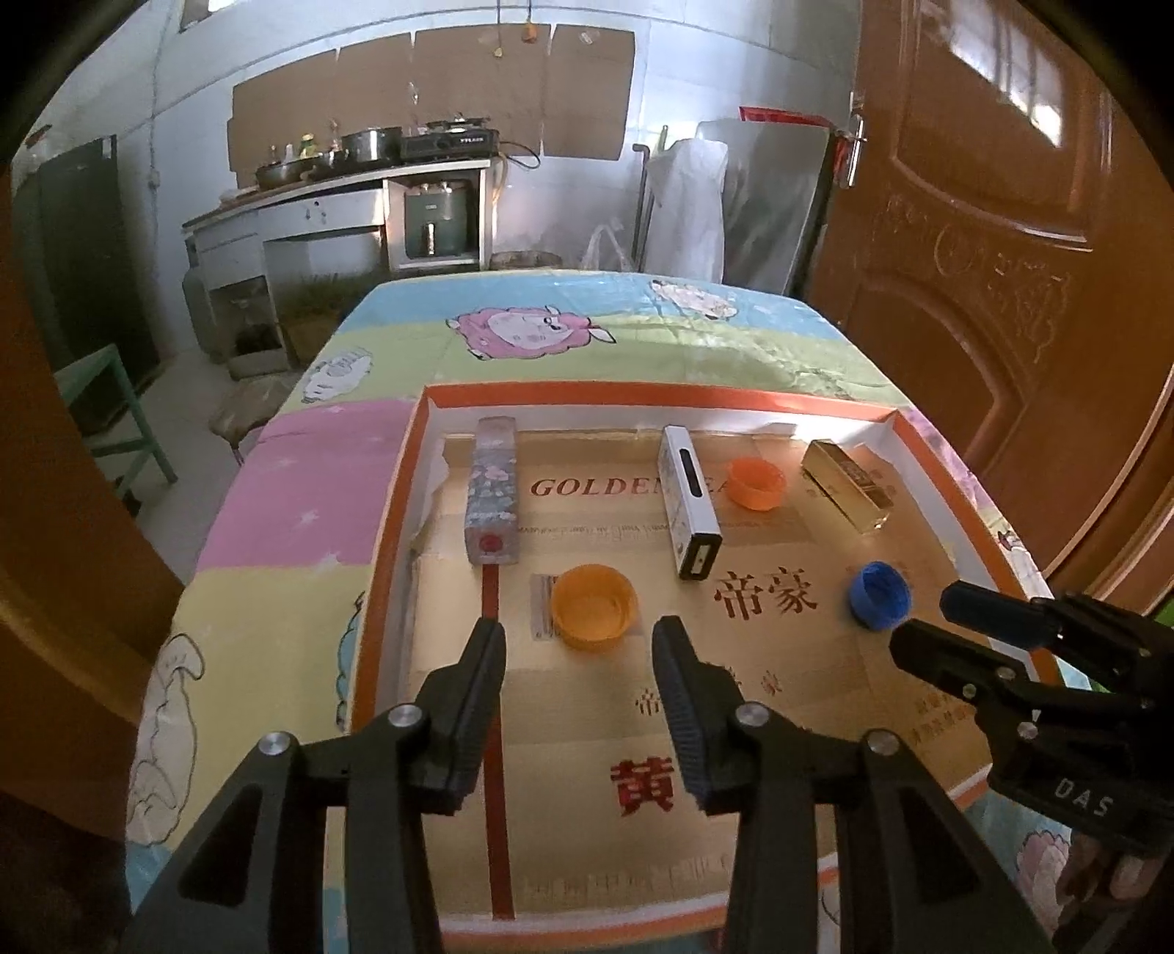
The straight-line distance between the gold box at (841, 478) and the cartoon sheep cloth at (495, 332) is eleven inches.
Edge to edge, the orange cap at (593, 597) spans one inch.
Along the camera's viewing axis, the gold box is eight inches out.
